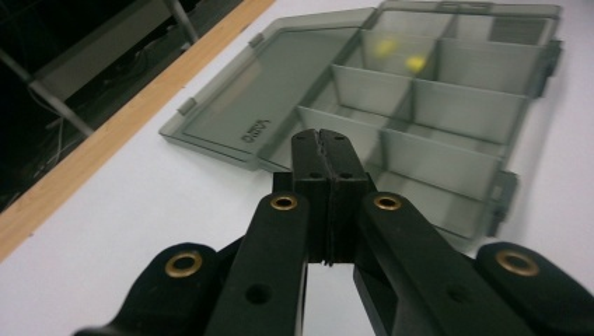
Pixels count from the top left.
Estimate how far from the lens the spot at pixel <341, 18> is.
Around 13.7 inches.
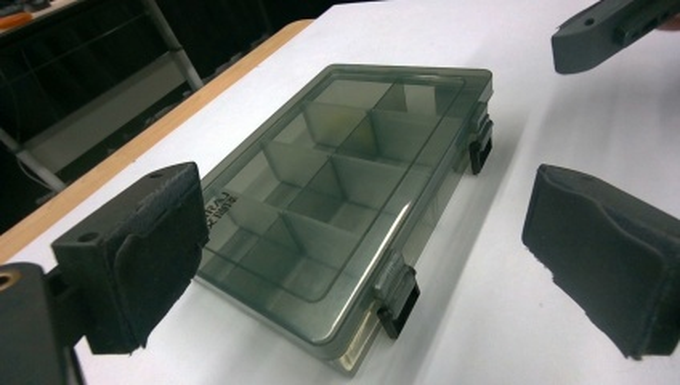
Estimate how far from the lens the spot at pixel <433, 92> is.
Around 9.4 inches.
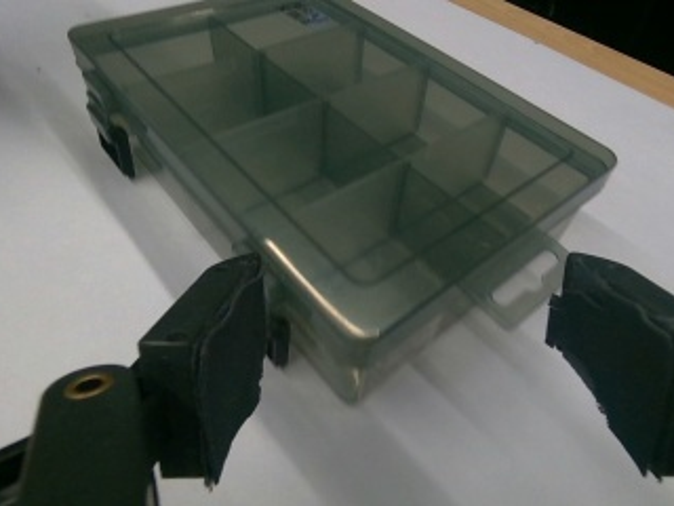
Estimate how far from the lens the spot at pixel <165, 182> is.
Around 7.8 inches.
